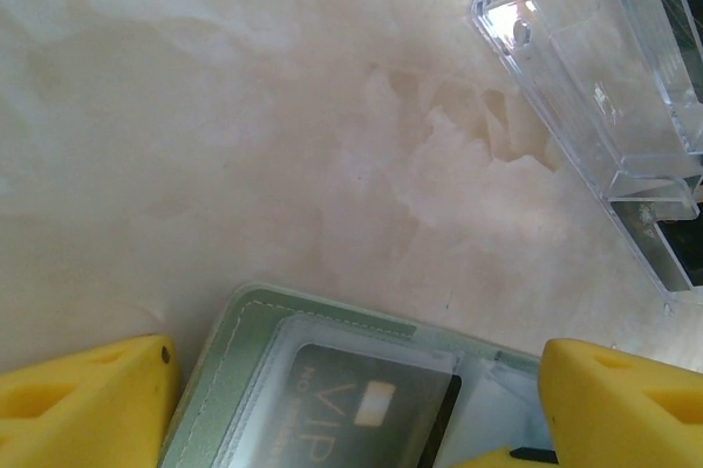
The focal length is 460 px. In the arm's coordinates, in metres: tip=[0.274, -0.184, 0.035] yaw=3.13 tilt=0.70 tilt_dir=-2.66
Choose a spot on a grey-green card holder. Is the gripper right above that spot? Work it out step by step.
Grey-green card holder: at (216, 374)
Spot straight below the gripper: (308, 324)
Offset right in the picture ~ -0.022 m
Offset up in the picture ~ -0.006 m
Picture right, in the arm's axes = (cos(yaw), sin(yaw)) = (cos(3.13), sin(3.13)) = (-1.000, 0.012)
Picture up, in the arm's axes = (-sin(yaw), cos(yaw)) = (-0.012, -1.000)
Move = offset right * picture right + offset up * picture up = -0.022 * (-1.000, 0.012) + (-0.006) * (-0.012, -1.000) = (0.022, 0.006) m
Target = tip + move = (0.274, -0.184) + (0.022, 0.006) = (0.296, -0.178) m
Length of the move = sqrt(0.022**2 + 0.006**2) = 0.023 m
Lined up (within 0.02 m)? 0.023 >= 0.02, so no
